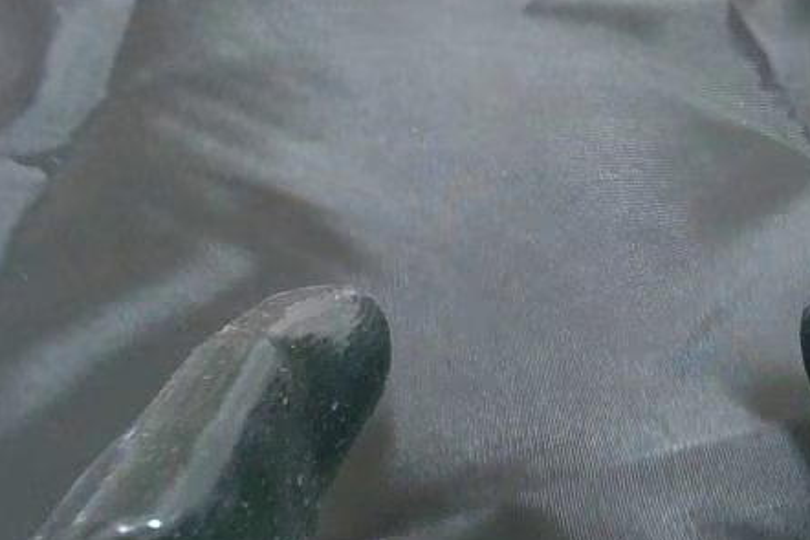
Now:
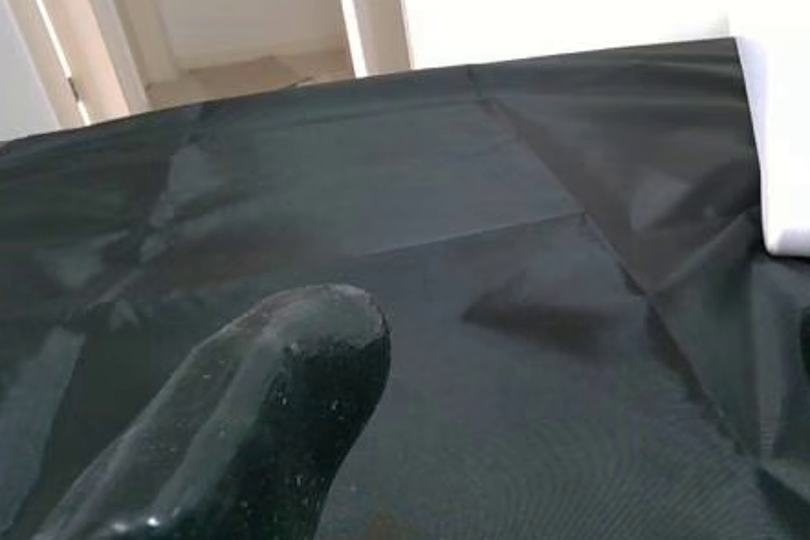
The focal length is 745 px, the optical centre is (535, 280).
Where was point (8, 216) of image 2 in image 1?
out of view
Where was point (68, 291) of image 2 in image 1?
out of view
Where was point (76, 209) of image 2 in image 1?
out of view
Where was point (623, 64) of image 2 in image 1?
out of view
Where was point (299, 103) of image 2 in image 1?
out of view
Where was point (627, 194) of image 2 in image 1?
out of view
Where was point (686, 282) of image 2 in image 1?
out of view
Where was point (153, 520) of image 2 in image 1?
on the gripper
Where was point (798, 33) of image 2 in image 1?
out of view
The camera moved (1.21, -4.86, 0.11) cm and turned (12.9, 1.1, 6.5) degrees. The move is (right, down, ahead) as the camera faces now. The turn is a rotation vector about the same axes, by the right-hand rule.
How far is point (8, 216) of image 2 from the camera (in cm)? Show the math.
Same point in image 1: out of view, so can't triangulate
Depth ≈ 40.3 cm
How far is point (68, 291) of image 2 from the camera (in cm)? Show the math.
Same point in image 1: out of view, so can't triangulate
Depth ≈ 32.2 cm
